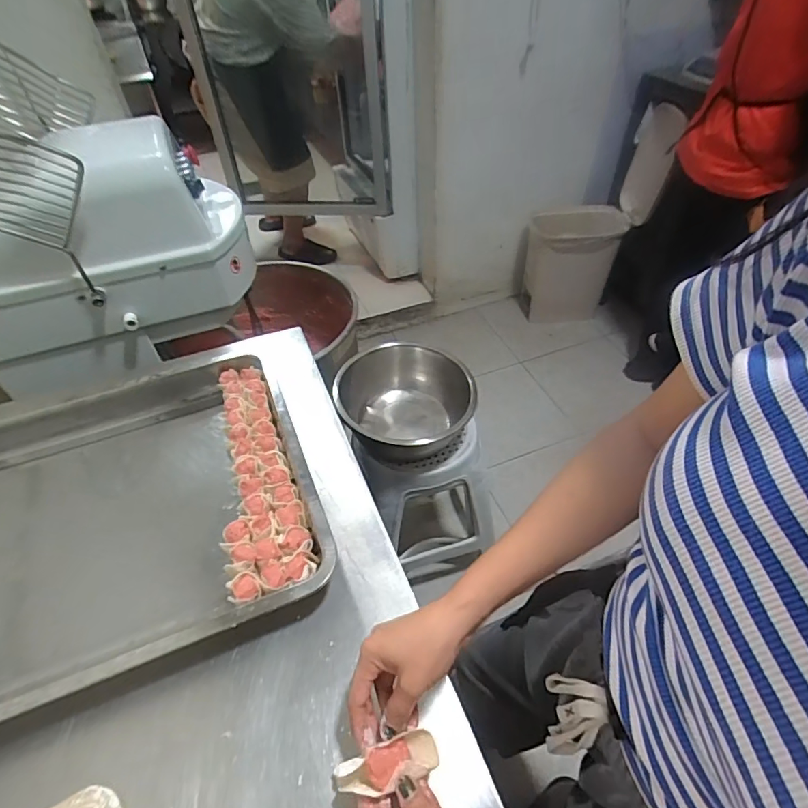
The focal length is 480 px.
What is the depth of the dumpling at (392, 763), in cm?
37.6
